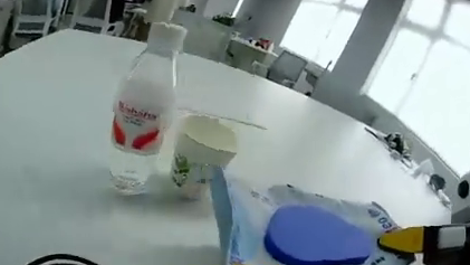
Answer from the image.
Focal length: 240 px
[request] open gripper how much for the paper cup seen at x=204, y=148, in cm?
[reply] ~5.8 cm
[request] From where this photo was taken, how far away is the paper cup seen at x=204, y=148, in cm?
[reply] ~22.8 cm
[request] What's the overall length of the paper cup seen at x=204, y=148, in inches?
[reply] ~3.8 in
